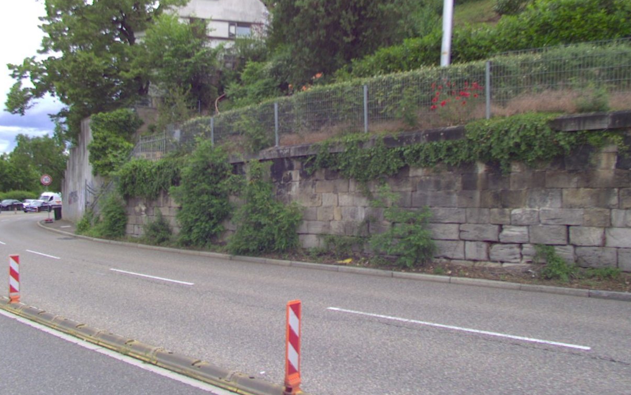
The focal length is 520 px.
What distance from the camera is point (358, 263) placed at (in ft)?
36.6

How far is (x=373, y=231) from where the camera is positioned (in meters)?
11.1

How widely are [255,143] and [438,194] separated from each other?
4794 mm

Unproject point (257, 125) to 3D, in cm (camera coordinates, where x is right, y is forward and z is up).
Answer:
(-152, 1349, 183)

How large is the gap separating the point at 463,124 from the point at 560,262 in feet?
9.35

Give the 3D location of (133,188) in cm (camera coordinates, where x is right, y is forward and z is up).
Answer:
(-622, 1726, 31)

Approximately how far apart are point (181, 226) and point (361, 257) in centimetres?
580

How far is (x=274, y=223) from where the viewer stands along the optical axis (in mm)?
12313

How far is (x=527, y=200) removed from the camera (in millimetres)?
9400

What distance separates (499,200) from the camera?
9.65m

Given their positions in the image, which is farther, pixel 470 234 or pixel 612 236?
pixel 470 234

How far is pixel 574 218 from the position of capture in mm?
8990

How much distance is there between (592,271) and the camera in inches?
350

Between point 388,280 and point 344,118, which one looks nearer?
point 388,280

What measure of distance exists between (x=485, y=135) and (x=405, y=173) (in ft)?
5.67

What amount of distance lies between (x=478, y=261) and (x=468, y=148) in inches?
77.6

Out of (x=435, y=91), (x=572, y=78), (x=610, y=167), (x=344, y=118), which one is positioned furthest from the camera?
(x=344, y=118)

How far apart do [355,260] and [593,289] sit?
4.31m

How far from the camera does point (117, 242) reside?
1806 centimetres

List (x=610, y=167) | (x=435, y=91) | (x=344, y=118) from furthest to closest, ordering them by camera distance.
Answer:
(x=344, y=118)
(x=435, y=91)
(x=610, y=167)

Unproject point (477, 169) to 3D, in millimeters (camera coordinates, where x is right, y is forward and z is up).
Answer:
(2866, 9845, 494)

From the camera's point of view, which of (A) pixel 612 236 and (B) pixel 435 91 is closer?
(A) pixel 612 236

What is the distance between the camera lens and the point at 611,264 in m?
8.74
